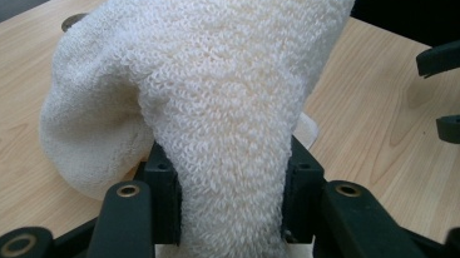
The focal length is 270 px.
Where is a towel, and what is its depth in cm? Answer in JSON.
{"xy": [211, 107], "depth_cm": 7.6}
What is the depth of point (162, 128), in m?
0.082
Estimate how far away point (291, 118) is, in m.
0.082
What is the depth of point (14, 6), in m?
1.452
